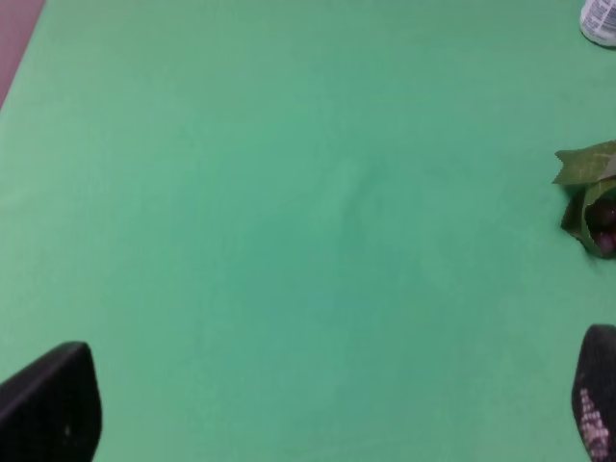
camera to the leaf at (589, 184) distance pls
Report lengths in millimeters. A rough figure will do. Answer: 382
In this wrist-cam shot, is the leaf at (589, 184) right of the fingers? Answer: Yes
